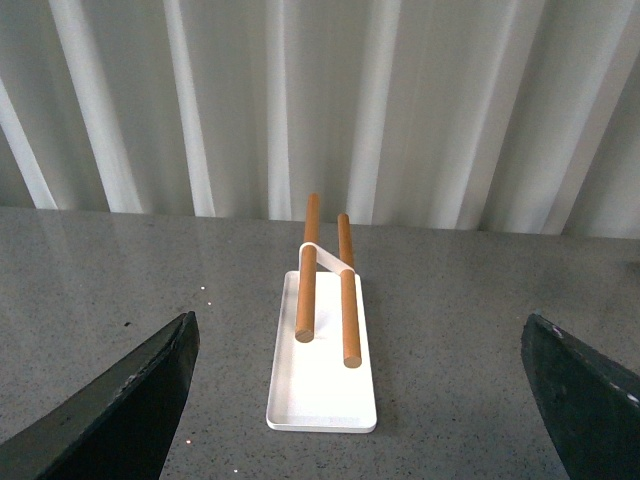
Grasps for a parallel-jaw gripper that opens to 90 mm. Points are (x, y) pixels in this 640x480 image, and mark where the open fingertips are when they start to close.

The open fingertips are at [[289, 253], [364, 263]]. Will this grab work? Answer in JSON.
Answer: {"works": true}

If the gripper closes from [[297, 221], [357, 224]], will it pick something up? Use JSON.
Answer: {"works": false, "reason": "off_balance"}

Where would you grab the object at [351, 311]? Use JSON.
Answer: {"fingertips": [[293, 258], [358, 257]]}

